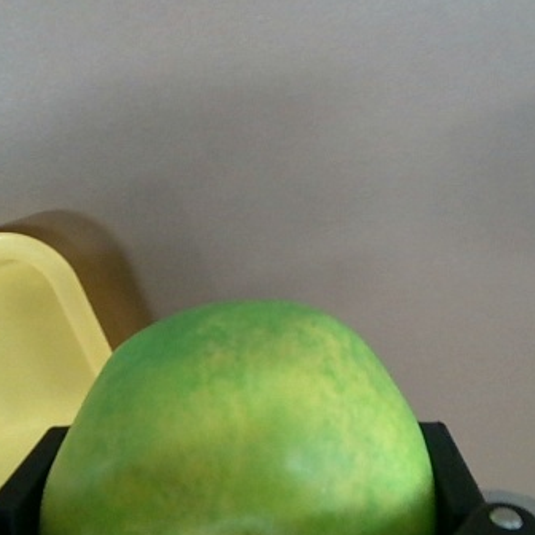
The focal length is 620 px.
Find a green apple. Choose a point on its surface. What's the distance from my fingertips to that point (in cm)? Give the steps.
Where the fingertips would meet: pixel (248, 440), depth ~ 16.4 cm
Green apple: pixel (244, 456), depth ~ 10.5 cm
Forward = object depth - fingertip depth = 10.5 - 16.4 = -5.9 cm
Right of the fingertips ~ 0.3 cm
Down from the fingertips ~ -1.9 cm
Distance = sqrt(forward**2 + right**2 + down**2) = sqrt((-5.9)**2 + 0.3**2 + (-1.9)**2) = 6.2 cm
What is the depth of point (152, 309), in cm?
35.1
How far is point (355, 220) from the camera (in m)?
0.334
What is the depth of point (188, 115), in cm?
31.7
